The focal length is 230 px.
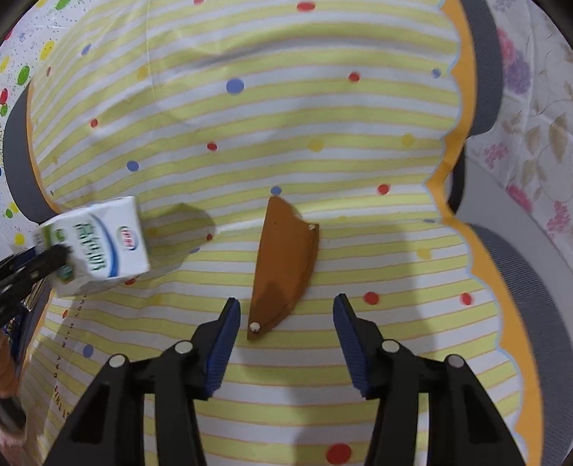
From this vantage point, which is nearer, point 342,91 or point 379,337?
point 379,337

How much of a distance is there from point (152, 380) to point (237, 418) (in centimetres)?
8.1

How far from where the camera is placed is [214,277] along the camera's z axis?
196 millimetres

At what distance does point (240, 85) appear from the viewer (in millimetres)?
163

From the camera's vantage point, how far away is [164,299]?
17.8 cm

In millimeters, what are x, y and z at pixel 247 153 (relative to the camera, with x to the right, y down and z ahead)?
(-36, -74, 207)

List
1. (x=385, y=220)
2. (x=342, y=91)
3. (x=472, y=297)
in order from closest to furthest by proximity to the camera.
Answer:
(x=472, y=297) → (x=342, y=91) → (x=385, y=220)

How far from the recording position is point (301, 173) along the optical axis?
0.23 metres

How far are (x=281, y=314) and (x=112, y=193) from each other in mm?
234

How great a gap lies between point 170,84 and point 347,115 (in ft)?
0.52

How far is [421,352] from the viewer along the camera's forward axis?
0.398 ft

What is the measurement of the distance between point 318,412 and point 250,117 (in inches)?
8.82

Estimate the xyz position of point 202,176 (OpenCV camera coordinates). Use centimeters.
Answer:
(-8.5, -5.8, 22.2)

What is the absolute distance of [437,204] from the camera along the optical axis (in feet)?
0.77

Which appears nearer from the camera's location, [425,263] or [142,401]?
[142,401]

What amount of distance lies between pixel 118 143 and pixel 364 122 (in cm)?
24.0

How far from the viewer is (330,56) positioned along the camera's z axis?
0.15m

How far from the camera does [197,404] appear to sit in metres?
0.11

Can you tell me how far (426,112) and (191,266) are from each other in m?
0.27

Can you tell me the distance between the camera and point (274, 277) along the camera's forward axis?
180mm

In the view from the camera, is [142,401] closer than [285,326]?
Yes

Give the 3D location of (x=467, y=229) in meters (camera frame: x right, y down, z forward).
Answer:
(0.189, -0.007, 0.190)

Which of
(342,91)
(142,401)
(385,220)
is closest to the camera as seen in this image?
(142,401)
